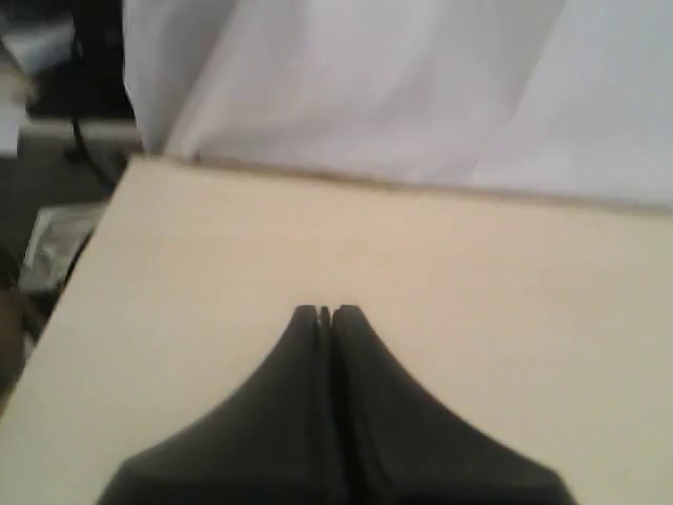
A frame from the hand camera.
### Is pixel x=296, y=370 more remote from the camera than pixel x=419, y=367? Return a boolean.
False

### Depth-wise, how much farther is pixel x=518, y=242 than pixel x=111, y=327? Use a full sentence.
Along the optical axis, pixel x=518, y=242 lies beyond pixel x=111, y=327 by 3 inches.

### Please give distance of pixel x=111, y=327 from pixel x=518, y=242. Use a full sentence.
Going straight from pixel x=111, y=327 to pixel x=518, y=242 covers 14 inches.

